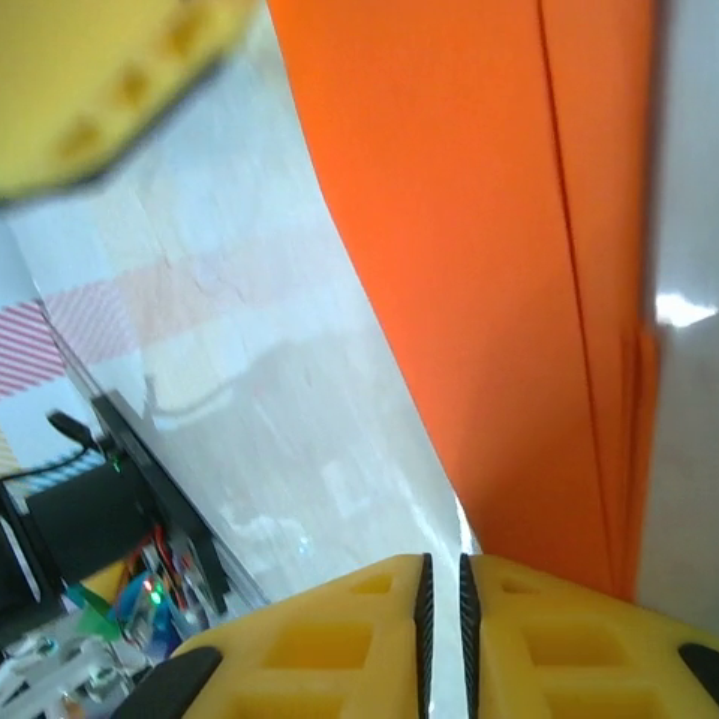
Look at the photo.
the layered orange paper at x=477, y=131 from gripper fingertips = 7 centimeters
